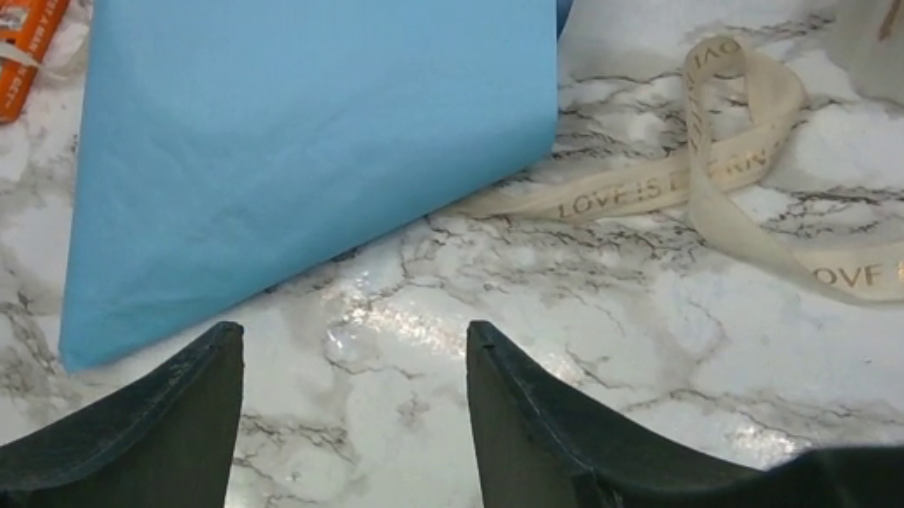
1. How far would the fingers have to move in a straight line to touch the blue wrapping paper sheet at (324, 30)?
Options: 22.7 centimetres | 35.0 centimetres | 14.7 centimetres | 9.5 centimetres
22.7 centimetres
2. Hey, is the beige ribbon at (695, 177) within 11 centimetres of your fingertips right now?
Options: Yes | No
No
